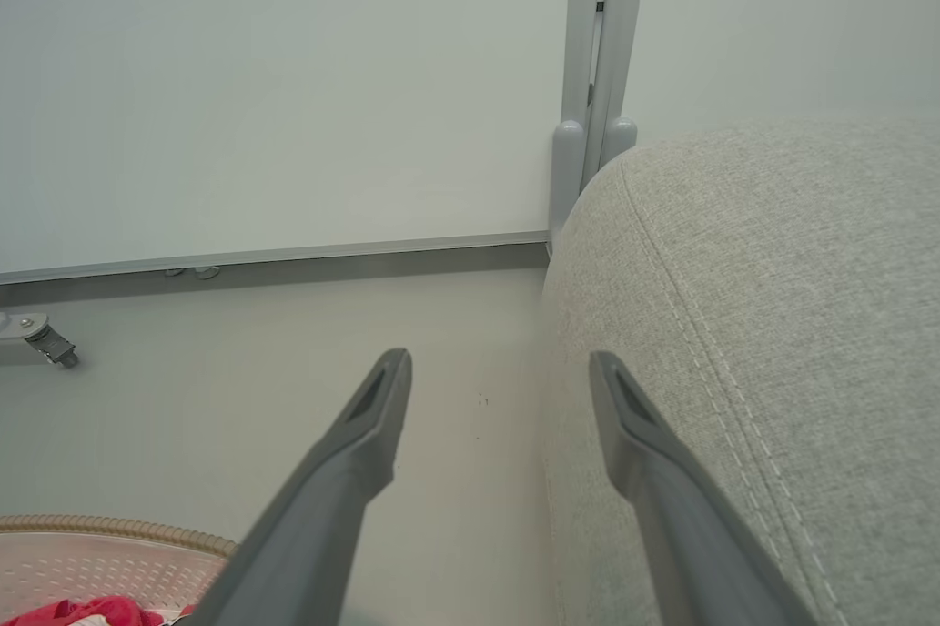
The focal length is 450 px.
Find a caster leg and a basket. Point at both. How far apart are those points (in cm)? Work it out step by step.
Caster leg: at (57, 348), depth ≈ 58.4 cm
Basket: at (16, 562), depth ≈ 32.0 cm
Difference in the image plane ≈ 26.6 cm
Depth difference = 58.4 − 32.0 = 26.4 cm
Distance = √(difference in the image plane² + depth difference²) = √(26.6² + 26.4²) = 37.5 cm
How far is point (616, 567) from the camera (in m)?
0.165
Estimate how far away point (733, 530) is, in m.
0.064
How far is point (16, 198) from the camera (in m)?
0.577
